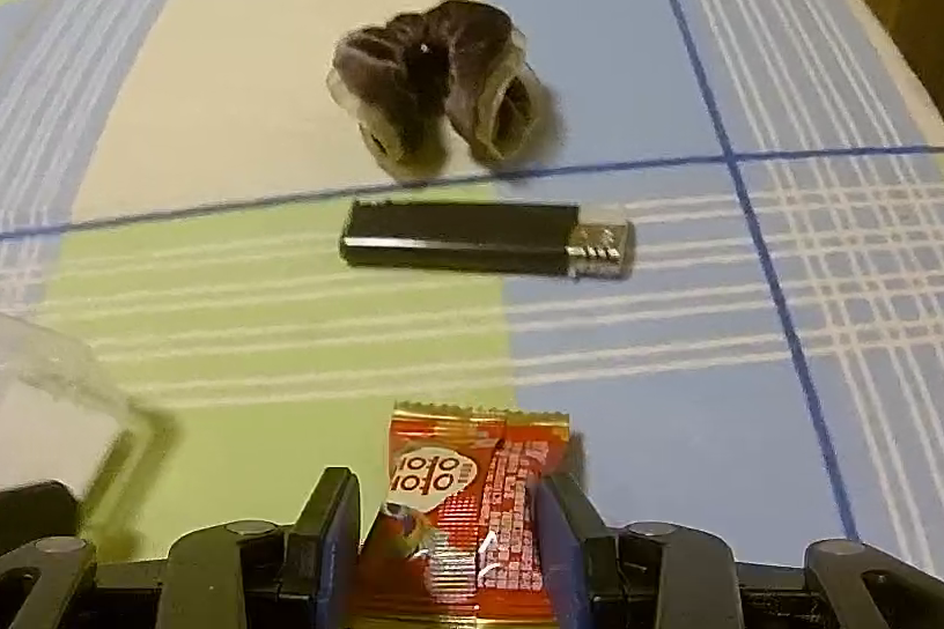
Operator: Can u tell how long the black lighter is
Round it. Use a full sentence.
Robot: The estimate for the length of the black lighter is 0.09 meters.
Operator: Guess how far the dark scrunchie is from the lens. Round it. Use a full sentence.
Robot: Looking through the camera, the dark scrunchie is about 0.26 meters away.
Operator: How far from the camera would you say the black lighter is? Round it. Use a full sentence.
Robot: From the viewpoint of this photo, the black lighter is 0.25 meters away.
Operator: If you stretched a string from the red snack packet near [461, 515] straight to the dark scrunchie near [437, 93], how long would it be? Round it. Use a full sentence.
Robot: The direct distance between the red snack packet and the dark scrunchie works out to 0.16 meters.
